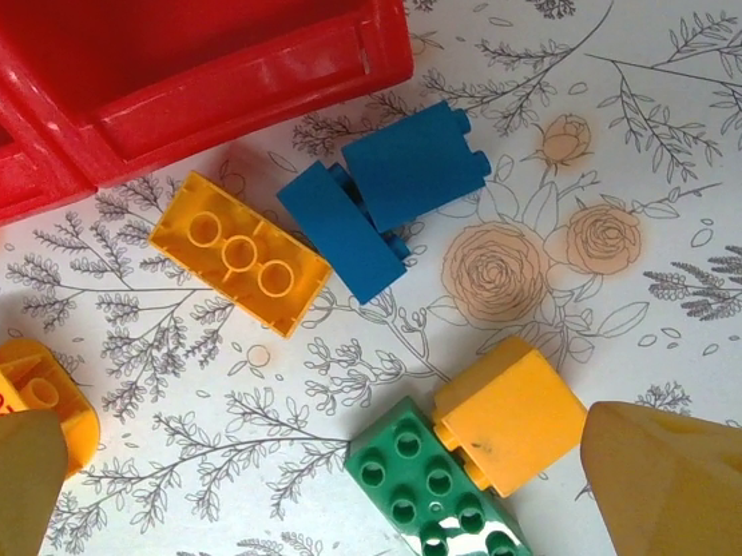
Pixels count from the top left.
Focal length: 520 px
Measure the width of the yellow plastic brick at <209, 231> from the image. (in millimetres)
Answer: Roughly 31 mm.
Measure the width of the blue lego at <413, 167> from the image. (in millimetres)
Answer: Roughly 38 mm.
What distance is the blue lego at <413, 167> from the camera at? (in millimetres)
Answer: Roughly 172 mm.
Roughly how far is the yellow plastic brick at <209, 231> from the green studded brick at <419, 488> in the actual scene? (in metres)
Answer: Roughly 0.117 m.
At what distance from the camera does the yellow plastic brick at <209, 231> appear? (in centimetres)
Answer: Roughly 19.3 cm.
